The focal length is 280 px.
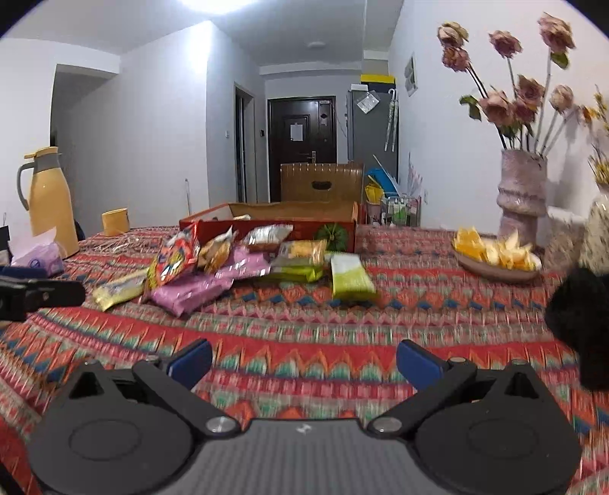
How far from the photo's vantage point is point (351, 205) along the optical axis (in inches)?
25.69

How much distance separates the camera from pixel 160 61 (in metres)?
2.23

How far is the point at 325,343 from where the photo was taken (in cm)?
26.1

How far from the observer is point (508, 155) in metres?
0.48

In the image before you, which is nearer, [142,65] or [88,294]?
[88,294]

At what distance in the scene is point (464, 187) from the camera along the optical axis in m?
1.13

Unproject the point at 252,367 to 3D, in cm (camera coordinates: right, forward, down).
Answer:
(-4.5, 22.8, 7.8)

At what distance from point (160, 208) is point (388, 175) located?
2.50 metres

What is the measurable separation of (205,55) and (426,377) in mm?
3363

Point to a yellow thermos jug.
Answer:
(47, 198)

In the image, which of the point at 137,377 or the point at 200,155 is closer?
the point at 137,377

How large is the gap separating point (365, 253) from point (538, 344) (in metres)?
0.34

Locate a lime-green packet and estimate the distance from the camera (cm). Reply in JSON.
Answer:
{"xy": [350, 280], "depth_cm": 34.1}

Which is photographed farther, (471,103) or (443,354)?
(471,103)

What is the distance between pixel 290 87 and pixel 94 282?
4.93 m

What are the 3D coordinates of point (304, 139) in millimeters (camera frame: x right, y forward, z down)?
(-30, 4489, -2326)

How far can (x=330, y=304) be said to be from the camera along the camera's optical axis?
33.2 cm

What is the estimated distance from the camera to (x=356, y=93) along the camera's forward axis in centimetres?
261.0

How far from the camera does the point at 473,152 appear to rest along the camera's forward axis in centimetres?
99.0
